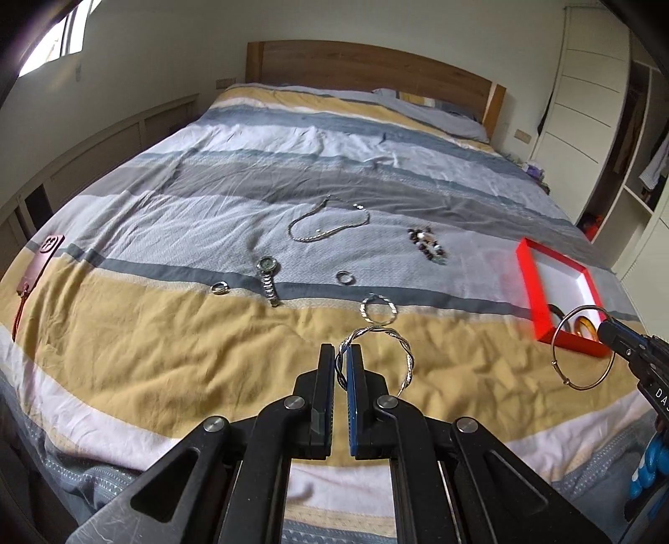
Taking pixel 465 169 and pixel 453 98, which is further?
pixel 453 98

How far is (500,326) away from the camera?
29.3 cm

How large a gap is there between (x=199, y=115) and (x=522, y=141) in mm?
2669

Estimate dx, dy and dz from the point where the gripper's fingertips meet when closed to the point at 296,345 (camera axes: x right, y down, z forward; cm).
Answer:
(-4.2, 2.3, 11.0)

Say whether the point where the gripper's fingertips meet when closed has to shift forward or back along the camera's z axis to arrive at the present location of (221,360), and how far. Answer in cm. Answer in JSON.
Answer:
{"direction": "forward", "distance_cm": 8.7}

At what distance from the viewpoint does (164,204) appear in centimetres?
37.5

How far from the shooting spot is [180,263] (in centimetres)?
28.9

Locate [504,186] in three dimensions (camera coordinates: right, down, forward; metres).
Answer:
(0.595, -0.355, 0.742)

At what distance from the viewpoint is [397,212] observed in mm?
445

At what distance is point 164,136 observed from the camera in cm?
124.9

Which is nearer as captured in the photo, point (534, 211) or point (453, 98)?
point (534, 211)

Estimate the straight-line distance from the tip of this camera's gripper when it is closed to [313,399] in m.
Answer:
0.055

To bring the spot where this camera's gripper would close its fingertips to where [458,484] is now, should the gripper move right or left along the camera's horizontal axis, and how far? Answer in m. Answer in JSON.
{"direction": "right", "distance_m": 0.030}

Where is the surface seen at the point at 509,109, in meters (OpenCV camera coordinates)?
(1.329, -1.369, 1.330)

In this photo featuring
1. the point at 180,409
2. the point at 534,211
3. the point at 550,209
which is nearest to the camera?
the point at 180,409

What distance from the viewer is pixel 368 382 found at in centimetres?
8.9

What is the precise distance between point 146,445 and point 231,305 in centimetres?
17.4

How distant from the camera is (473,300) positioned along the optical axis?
31.8 cm

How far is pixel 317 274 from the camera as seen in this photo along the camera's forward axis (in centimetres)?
31.2

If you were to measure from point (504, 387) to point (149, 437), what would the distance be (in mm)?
361

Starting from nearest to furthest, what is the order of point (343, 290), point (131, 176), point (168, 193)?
point (343, 290) < point (168, 193) < point (131, 176)

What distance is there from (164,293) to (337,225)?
26.2 cm

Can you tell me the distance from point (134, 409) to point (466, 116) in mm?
1977

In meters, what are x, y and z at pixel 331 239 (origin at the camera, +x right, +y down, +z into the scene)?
(-0.012, -0.065, 0.361)

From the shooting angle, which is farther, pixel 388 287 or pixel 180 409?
pixel 388 287

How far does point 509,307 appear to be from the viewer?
0.319m

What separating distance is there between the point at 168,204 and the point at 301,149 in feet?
1.298
